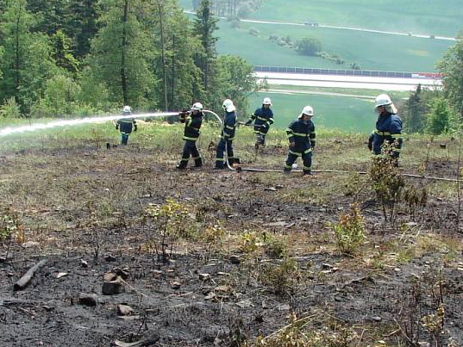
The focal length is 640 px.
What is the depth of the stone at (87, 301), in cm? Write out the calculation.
Edges: (77, 298), (98, 301)
True span: about 25.9 cm
Apparent span = sqrt((98 - 77)^2 + (301 - 298)^2) = 21 px
Distance = focal length * true span / apparent span = 640 * 25.9 / 21 = 789.3 cm
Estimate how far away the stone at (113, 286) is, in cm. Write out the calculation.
Edges: (101, 287), (123, 287)
True span: about 28.2 cm
Apparent span = 123 - 101 = 22 px
Distance = focal length * true span / apparent span = 640 * 28.2 / 22 = 820.4 cm
